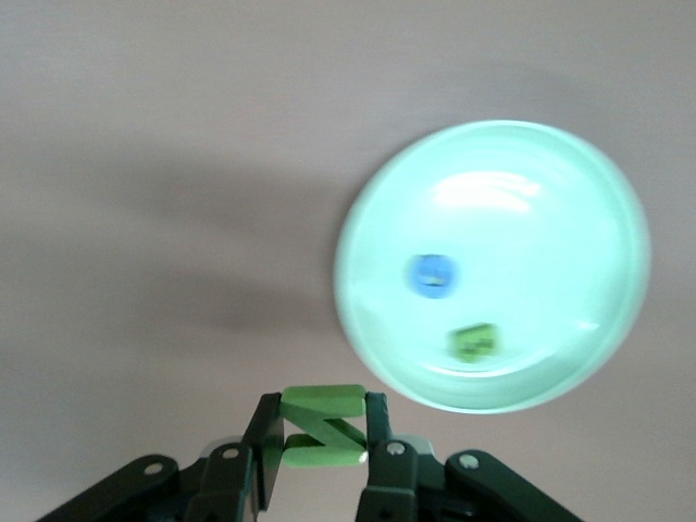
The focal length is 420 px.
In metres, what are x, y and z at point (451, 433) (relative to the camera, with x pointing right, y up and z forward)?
(0.080, -0.134, 0.329)

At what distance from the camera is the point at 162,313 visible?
301 millimetres

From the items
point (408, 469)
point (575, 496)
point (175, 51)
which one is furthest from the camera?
point (575, 496)

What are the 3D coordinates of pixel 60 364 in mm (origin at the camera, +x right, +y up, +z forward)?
(-215, -76, 308)

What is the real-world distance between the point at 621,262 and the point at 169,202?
0.31 metres

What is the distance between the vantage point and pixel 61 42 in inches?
10.22

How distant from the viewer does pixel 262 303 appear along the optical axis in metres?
0.30

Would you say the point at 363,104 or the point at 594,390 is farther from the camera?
the point at 594,390

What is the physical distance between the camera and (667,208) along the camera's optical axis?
291mm

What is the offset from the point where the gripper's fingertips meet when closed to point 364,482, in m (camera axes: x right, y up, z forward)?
(0.022, -0.117, 0.174)

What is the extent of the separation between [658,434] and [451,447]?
166 millimetres

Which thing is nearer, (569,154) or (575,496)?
(569,154)

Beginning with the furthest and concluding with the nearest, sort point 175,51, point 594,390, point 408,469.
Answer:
point 594,390, point 175,51, point 408,469

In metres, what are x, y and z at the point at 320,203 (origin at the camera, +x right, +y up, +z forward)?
(-0.021, 0.040, 0.286)

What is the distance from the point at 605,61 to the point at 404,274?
18.9cm

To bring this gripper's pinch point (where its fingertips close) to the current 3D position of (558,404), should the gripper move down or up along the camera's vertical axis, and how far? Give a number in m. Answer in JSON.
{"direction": "down", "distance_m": 0.050}

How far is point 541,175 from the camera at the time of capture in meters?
0.28

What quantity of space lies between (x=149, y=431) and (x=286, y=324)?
0.459ft

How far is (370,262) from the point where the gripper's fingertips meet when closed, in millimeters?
141

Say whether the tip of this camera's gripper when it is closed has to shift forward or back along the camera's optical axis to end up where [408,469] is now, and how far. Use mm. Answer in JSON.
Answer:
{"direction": "back", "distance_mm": 56}

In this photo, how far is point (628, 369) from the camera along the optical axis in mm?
319

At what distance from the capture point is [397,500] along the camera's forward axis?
0.09 m

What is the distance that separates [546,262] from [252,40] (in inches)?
9.65

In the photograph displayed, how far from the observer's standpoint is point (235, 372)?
1.029 feet

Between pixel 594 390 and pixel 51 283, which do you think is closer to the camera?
pixel 51 283

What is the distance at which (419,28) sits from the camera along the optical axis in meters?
0.26

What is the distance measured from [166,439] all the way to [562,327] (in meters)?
0.31
